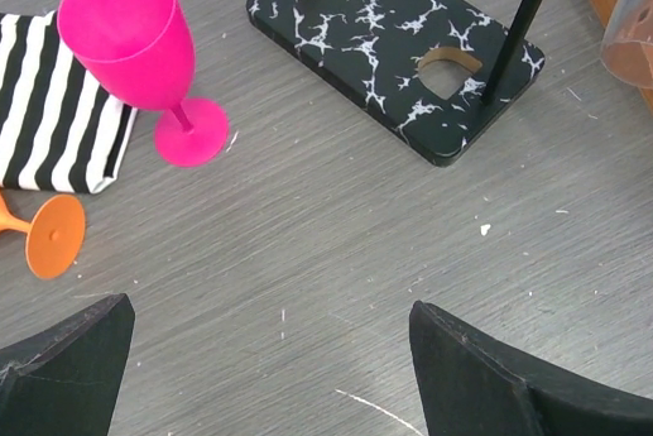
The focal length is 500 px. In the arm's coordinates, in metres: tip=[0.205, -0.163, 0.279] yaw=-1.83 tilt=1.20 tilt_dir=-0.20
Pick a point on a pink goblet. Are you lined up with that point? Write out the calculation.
Pink goblet: at (120, 17)
Going straight down, the gripper lands at: (319, 376)
Gap right in the picture ≈ -0.135 m
Gap up in the picture ≈ 0.253 m
Picture right, in the arm's axes = (cos(yaw), sin(yaw)) = (cos(-1.83), sin(-1.83)) = (-0.256, -0.967)
Picture up, in the arm's axes = (-sin(yaw), cos(yaw)) = (0.967, -0.256)
Move = gap right × picture right + gap up × picture up = -0.135 × (-0.256, -0.967) + 0.253 × (0.967, -0.256) = (0.279, 0.066) m
Goal = tip + move = (0.205, -0.163) + (0.279, 0.066) = (0.484, -0.097) m
Distance to move = √(0.279² + 0.066²) = 0.287 m
Lined up (within 0.02 m)? 0.287 ≥ 0.02, so no
